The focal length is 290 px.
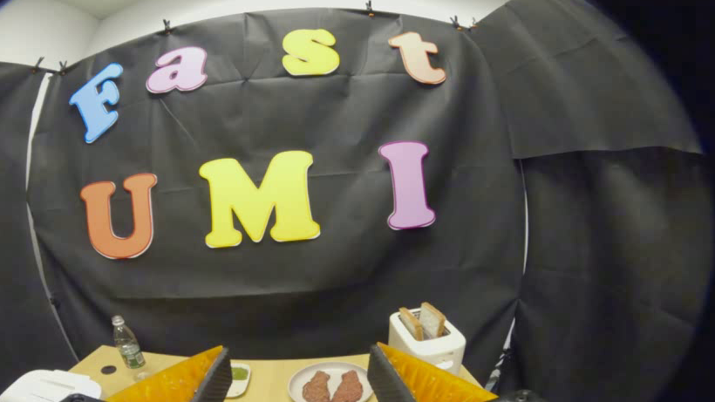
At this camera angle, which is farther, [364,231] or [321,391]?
[364,231]

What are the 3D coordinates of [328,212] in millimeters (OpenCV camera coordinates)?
(-89, 39, 863)

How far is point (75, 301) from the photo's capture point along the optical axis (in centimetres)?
56.3

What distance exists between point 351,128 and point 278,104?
25.9 centimetres

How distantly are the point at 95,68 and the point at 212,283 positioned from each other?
1.15 metres

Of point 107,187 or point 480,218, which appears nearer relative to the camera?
point 107,187

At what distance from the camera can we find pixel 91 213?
613mm

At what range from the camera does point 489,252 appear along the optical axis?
94.2cm

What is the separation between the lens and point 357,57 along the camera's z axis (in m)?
0.96

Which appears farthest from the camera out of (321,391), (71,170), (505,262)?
(505,262)

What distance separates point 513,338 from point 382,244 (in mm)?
750

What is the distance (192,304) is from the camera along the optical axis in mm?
717

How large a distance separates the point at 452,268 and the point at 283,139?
73.9 cm

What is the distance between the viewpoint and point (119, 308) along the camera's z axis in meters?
0.62

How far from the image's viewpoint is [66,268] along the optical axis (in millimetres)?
545

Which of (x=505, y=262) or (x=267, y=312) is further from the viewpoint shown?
(x=505, y=262)

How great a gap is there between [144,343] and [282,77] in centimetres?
117.8

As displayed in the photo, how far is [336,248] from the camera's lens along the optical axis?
85.2cm

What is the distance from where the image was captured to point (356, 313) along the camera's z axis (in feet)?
2.77

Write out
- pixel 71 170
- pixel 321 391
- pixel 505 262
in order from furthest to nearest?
pixel 505 262
pixel 71 170
pixel 321 391

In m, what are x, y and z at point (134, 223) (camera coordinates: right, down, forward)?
(-0.687, 0.056, 0.679)

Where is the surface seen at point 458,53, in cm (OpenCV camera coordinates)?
(49.3, -75.9, 104.2)

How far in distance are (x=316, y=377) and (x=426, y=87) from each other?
1.14 m
